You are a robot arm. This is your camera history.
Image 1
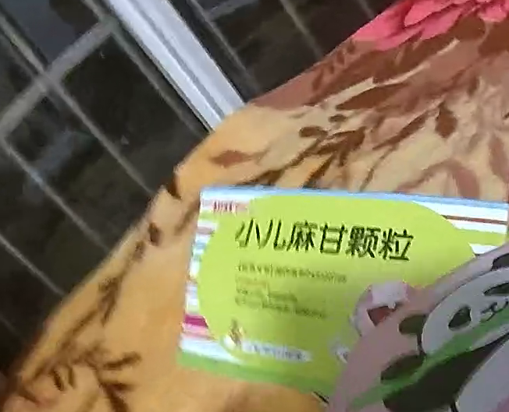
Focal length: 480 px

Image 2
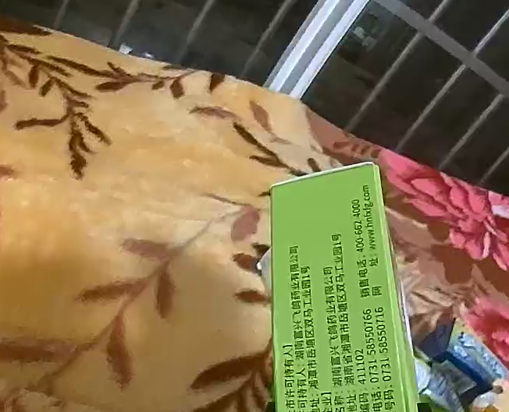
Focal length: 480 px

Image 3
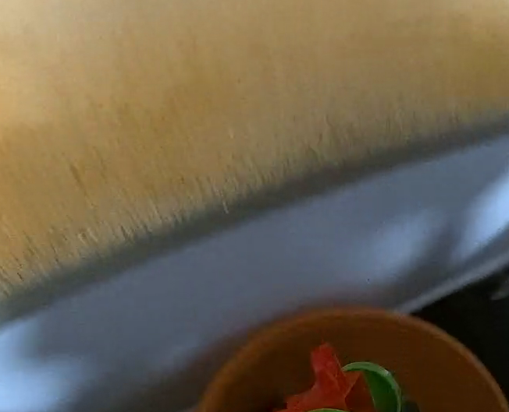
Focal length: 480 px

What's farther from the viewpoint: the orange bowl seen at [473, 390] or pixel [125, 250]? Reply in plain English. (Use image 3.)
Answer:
That's the orange bowl seen at [473, 390].
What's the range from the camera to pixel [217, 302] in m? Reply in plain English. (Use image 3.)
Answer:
0.290 metres.
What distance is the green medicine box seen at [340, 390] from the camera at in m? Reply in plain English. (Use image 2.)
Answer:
The green medicine box seen at [340, 390] sits about 0.100 metres away.
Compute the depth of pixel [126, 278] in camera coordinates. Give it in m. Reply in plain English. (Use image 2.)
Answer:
Its depth is about 0.315 metres.
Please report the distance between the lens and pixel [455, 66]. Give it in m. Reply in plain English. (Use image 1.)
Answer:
Maybe 0.434 metres.
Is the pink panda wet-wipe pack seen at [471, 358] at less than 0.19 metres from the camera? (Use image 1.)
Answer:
yes
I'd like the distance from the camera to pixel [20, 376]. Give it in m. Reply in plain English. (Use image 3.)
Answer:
Approximately 0.240 metres.
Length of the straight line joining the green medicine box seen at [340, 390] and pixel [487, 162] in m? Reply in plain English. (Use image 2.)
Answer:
Just about 0.960 metres.
